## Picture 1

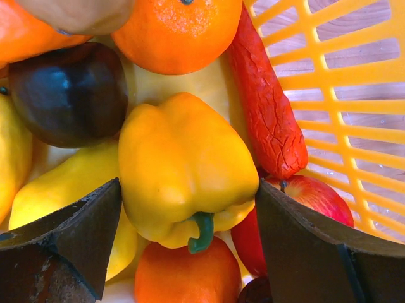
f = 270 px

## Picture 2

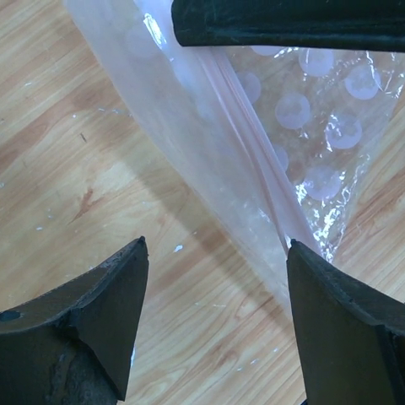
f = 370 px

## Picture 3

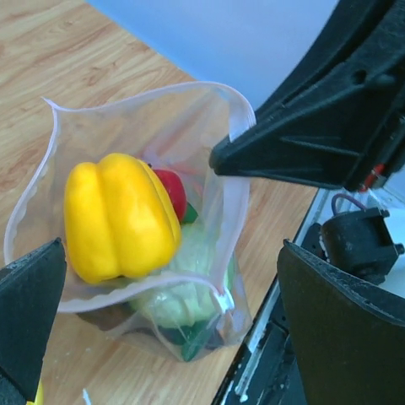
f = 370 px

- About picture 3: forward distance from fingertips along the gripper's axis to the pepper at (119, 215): 5.4 cm.
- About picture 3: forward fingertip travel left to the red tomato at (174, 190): 7.3 cm.
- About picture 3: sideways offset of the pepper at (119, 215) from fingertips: Left 3.3 cm.
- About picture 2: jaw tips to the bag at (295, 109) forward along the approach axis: 14.3 cm.
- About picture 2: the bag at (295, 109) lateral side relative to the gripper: Right.
